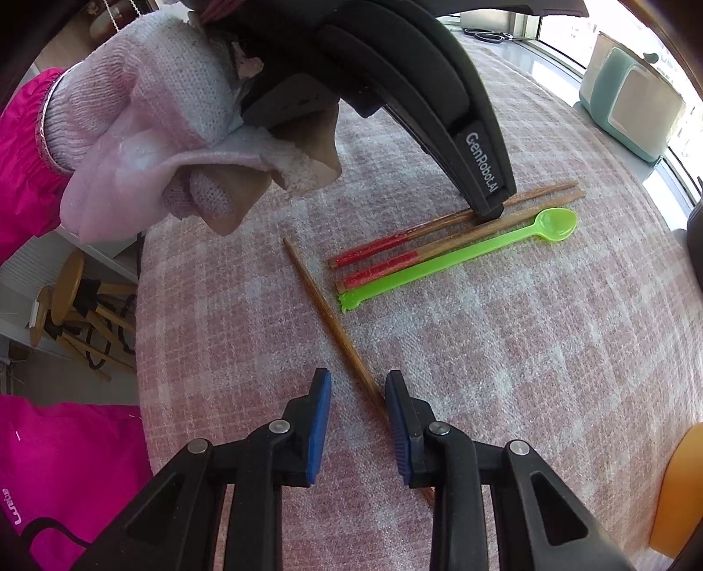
The point at (173, 399) closer than 6 centimetres to the lens?
[A] Yes
[B] No
B
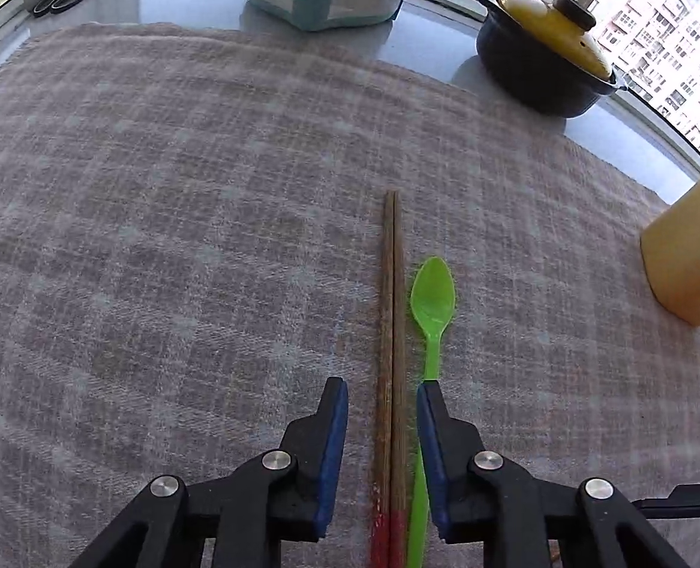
The point at (652, 311) closer than 50 centimetres to the lens?
[A] Yes
[B] No
A
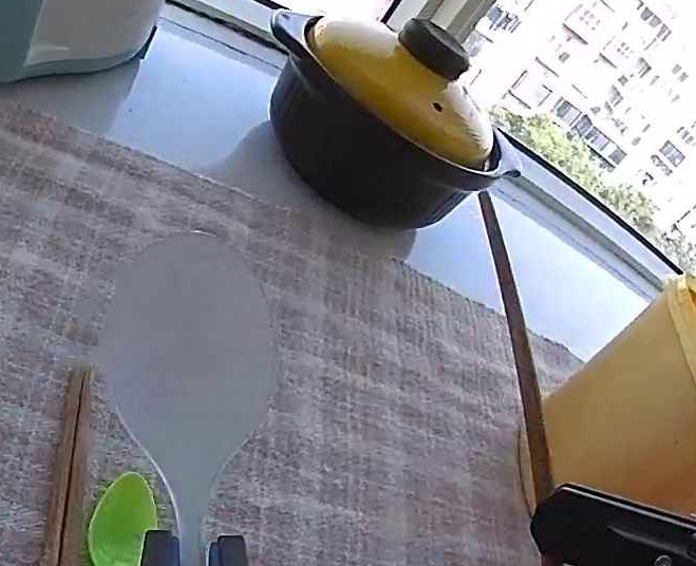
The point at (11, 170) closer than 50 centimetres to the lens?
[A] No
[B] Yes
B
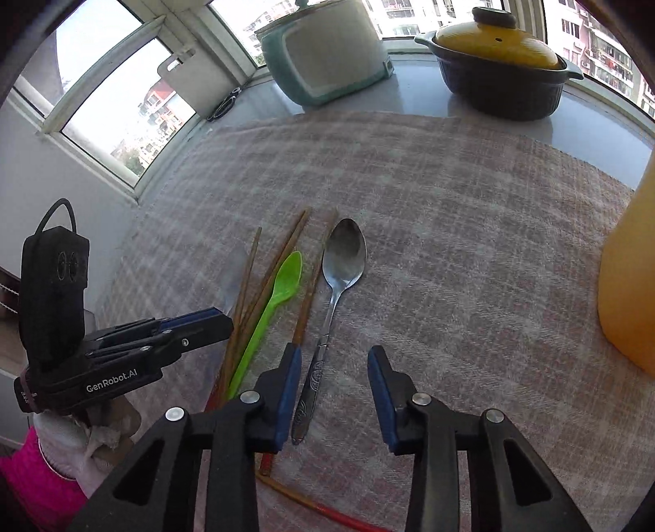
The point at (362, 480) closer than 30 centimetres to the lens?
[A] No
[B] Yes
B
